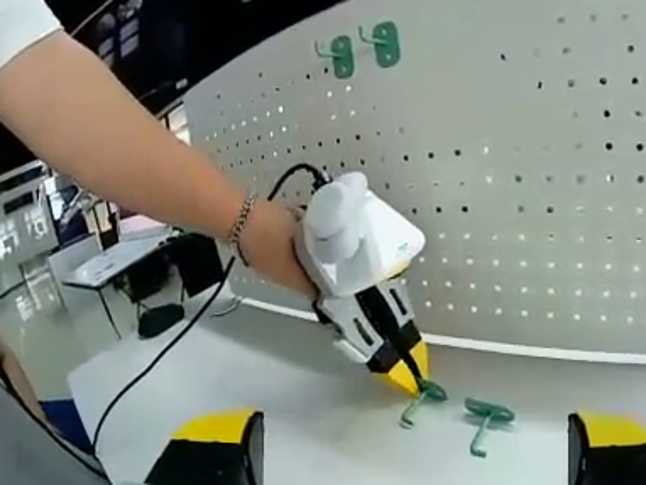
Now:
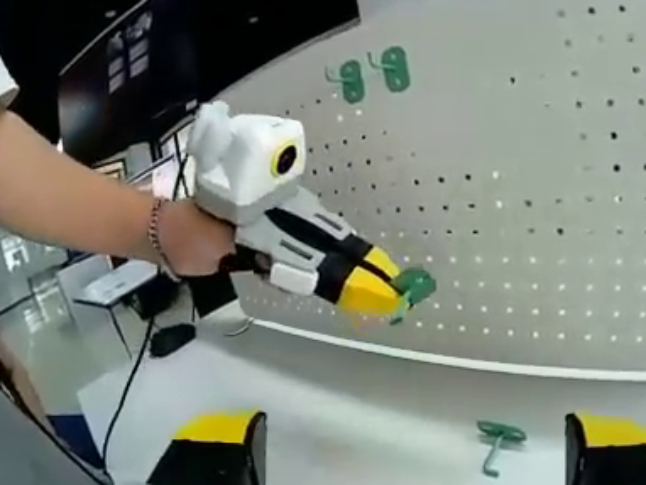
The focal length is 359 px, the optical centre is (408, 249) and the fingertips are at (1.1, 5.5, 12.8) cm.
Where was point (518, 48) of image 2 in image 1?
[510, 25]
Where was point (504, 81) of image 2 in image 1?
[495, 58]
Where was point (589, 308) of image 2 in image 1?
[579, 287]
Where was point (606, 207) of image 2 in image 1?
[597, 186]
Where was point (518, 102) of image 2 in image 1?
[508, 79]
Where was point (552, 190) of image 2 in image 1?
[542, 167]
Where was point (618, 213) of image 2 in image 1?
[609, 193]
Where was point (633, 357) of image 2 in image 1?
[623, 339]
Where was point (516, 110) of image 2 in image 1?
[507, 87]
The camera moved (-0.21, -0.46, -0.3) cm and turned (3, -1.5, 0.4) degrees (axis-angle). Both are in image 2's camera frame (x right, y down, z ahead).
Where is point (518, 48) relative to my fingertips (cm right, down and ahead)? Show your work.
In image 1: (510, 25)
Lens distortion: too large to triangulate
Estimated depth ~ 24.7 cm
Right of the camera ~ 8.8 cm
Down from the camera ~ -16.3 cm
Offset = (right, down, depth) - fingertips = (8.8, -16.3, 24.7) - (1.1, 5.5, 12.8) = (7.7, -21.8, 11.9) cm
Would closing now pinch that exact spot? no
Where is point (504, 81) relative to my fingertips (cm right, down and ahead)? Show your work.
In image 1: (495, 58)
Lens distortion: too large to triangulate
Estimated depth ~ 26.3 cm
Right of the camera ~ 7.8 cm
Down from the camera ~ -13.7 cm
Offset = (right, down, depth) - fingertips = (7.8, -13.7, 26.3) - (1.1, 5.5, 12.8) = (6.7, -19.2, 13.5) cm
Would closing now pinch that exact spot? no
